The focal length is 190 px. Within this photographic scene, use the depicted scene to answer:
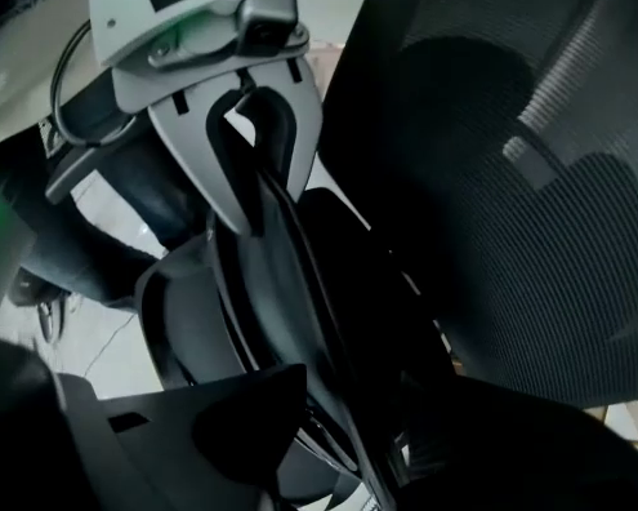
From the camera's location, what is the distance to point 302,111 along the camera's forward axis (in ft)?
0.39

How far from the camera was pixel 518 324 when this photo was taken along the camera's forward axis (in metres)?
0.12

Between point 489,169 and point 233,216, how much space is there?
20.1 cm

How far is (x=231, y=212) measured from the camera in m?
0.13

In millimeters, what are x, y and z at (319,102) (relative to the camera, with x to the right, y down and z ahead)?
(-3, -104, 116)

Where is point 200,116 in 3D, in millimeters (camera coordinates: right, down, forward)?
(-69, -78, 92)

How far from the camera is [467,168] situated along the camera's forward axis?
133 mm

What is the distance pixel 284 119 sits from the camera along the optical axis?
126 millimetres

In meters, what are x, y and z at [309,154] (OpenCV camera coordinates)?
(-0.008, -0.074, 0.137)

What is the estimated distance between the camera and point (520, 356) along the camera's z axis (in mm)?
119

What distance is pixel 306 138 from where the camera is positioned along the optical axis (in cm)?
12.9

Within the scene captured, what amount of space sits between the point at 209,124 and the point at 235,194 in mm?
46

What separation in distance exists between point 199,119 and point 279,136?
61 mm

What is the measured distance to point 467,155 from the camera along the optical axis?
128 millimetres

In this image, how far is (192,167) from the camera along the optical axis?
0.11 m
